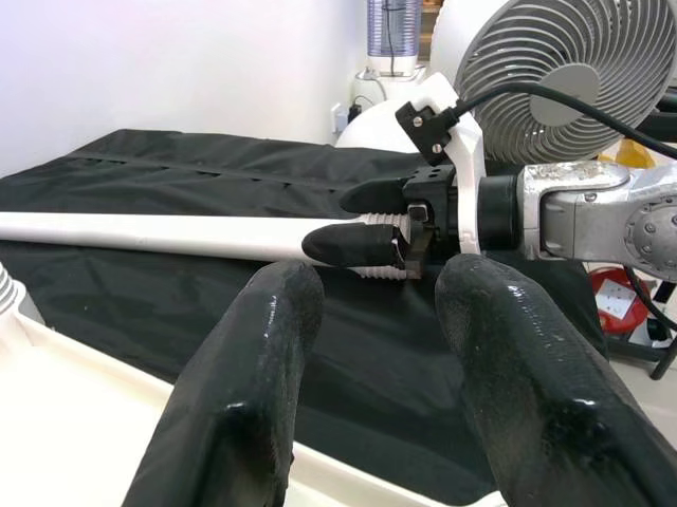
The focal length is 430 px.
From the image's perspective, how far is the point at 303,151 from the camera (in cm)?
56.8

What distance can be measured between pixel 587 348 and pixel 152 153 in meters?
0.61

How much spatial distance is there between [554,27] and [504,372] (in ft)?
1.49

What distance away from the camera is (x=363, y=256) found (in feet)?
0.98

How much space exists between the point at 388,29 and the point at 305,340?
1.32m

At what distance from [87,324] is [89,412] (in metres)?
0.10

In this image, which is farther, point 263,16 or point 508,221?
point 263,16

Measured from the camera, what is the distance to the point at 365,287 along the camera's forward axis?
32.8 cm

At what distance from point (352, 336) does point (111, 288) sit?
0.660 ft

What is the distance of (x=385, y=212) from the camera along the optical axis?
1.035ft

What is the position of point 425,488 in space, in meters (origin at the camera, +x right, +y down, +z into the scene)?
(0.041, 0.113, 0.202)

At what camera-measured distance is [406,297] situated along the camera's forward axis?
0.32 meters

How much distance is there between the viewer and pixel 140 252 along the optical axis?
37.7 cm

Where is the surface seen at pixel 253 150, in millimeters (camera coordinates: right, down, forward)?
(-117, -134, 580)

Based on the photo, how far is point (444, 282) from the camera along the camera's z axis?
0.308 feet

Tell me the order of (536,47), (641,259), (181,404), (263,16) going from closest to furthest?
1. (181,404)
2. (641,259)
3. (536,47)
4. (263,16)

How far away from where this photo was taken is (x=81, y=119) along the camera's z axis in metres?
0.57

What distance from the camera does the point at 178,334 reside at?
0.30 metres

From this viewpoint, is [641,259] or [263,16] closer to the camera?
[641,259]

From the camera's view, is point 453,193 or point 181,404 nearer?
point 181,404

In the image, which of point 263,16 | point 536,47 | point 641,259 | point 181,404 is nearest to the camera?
point 181,404

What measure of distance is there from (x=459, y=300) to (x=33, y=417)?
0.26m

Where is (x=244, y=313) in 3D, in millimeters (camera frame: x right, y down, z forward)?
(-16, 11, 71)
